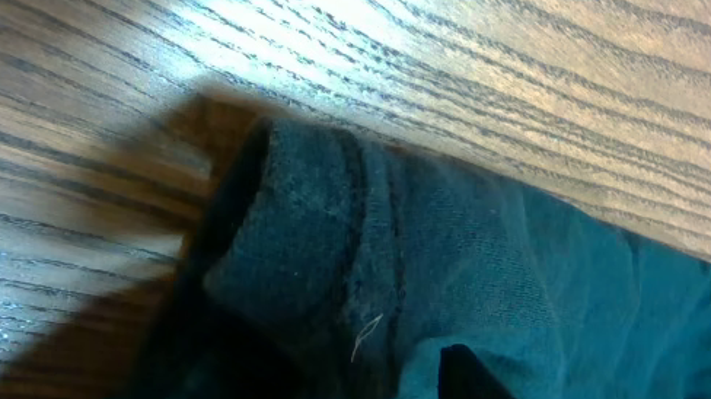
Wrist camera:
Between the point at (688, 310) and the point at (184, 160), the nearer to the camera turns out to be the point at (184, 160).
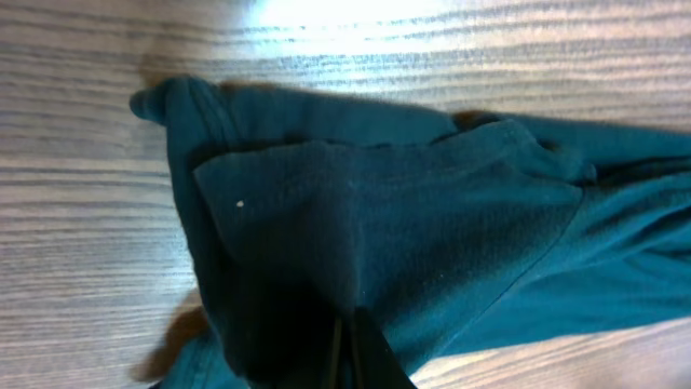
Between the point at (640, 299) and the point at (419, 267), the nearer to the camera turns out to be the point at (419, 267).
